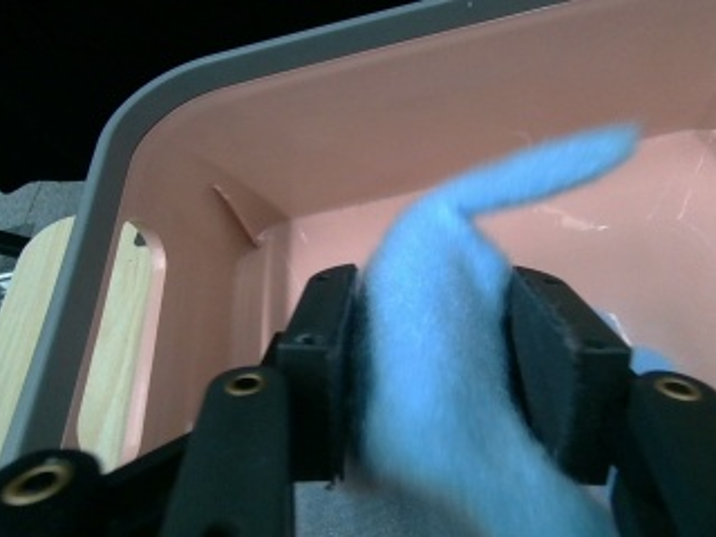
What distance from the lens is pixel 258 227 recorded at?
243mm

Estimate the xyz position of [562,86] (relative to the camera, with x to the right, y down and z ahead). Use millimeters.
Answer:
(89, -79, 205)

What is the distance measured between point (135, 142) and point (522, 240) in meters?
0.163

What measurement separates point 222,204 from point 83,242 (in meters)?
0.084

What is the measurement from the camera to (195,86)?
0.189m

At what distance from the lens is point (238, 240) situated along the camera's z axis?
0.777 ft

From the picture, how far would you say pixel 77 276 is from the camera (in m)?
0.138

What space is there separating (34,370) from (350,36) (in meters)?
0.148

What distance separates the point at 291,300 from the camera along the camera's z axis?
0.226m

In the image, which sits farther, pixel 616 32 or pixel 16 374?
pixel 16 374

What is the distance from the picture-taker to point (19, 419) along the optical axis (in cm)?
11.3

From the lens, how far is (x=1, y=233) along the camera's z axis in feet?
3.759

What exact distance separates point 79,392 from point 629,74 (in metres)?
0.235

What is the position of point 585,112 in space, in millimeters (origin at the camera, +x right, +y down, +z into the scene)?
(104, -71, 217)

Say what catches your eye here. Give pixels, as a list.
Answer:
- blue fleece glove (437, 359)

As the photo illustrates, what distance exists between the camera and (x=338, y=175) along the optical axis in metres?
0.230

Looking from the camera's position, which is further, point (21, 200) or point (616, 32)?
point (21, 200)
